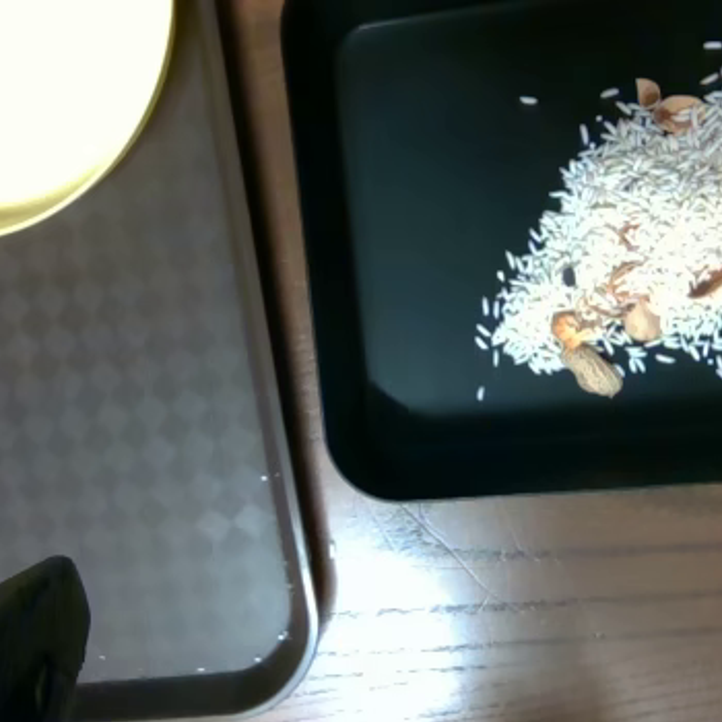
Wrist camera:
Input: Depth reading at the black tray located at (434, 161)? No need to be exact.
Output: Approximately 10 inches.
